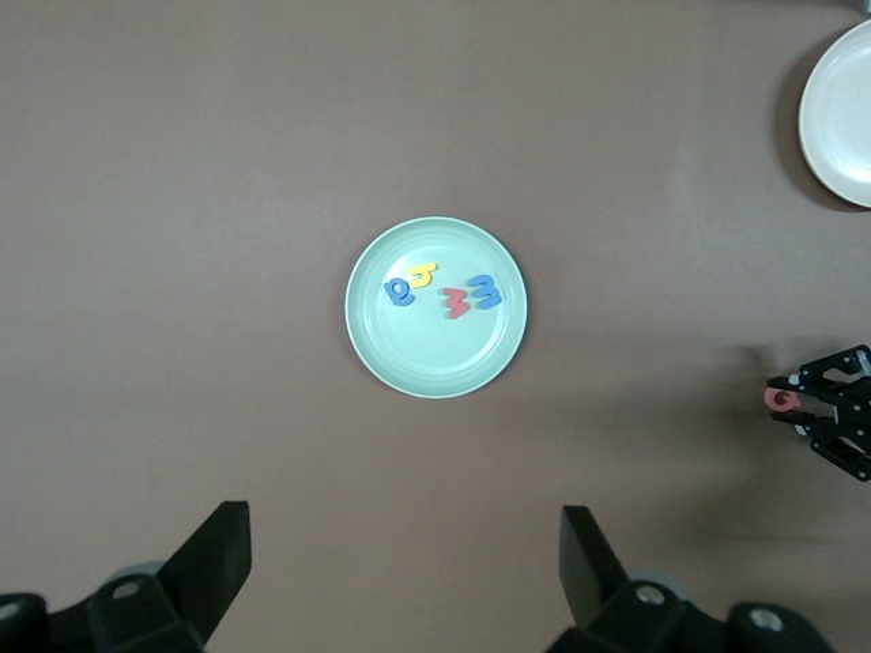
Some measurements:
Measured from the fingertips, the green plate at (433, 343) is 43.7 cm away.
